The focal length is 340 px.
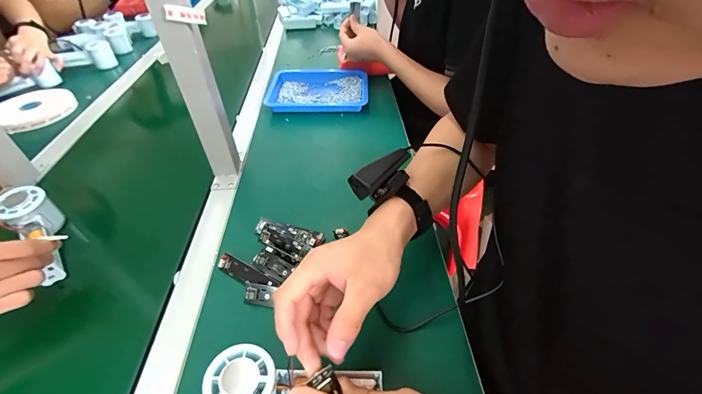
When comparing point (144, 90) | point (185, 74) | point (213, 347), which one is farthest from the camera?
point (144, 90)

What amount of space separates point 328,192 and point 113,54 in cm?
82.0

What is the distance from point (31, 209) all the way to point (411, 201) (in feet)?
1.64

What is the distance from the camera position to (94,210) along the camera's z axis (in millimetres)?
1271

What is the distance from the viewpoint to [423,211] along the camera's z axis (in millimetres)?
353

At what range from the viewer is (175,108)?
158.6cm

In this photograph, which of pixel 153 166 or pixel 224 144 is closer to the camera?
pixel 224 144

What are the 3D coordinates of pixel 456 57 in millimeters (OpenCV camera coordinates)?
(177, -235, 566)

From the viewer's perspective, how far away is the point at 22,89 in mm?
797

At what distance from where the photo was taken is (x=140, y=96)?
1378 mm

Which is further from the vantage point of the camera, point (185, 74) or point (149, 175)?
point (149, 175)

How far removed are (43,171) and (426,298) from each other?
67.5cm

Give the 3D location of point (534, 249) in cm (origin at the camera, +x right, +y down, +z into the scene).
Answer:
(15.4, 4.4, 28.2)

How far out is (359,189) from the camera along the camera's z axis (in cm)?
35.2

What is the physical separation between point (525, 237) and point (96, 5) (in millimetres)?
1542

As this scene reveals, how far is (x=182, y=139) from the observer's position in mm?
1664

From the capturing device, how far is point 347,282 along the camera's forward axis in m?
0.28

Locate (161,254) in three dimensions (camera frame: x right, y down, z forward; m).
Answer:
(-0.881, 0.266, 1.565)

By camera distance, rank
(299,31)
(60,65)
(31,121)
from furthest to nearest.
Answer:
(299,31) > (60,65) > (31,121)

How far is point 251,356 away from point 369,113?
523 mm

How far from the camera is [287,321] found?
10.29 inches

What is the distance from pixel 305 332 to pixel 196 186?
1684 mm

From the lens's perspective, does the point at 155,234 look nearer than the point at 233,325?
No
